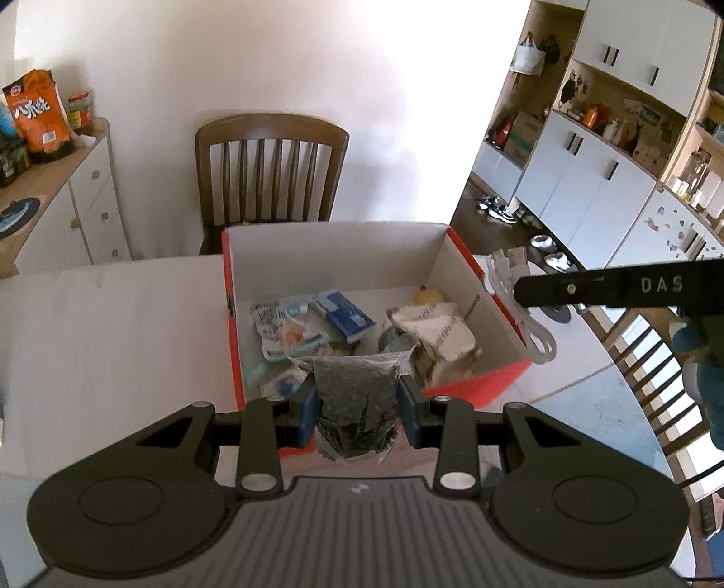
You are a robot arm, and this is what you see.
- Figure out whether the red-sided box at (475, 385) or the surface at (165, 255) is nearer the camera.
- Looks like the red-sided box at (475, 385).
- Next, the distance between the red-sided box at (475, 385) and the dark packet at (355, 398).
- ~17.1 cm
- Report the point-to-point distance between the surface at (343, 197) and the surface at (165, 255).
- Roughly 69.8 cm.
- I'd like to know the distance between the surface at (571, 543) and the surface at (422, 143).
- Straight line: 123.3 cm.
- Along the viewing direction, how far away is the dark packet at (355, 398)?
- 14.4 cm.
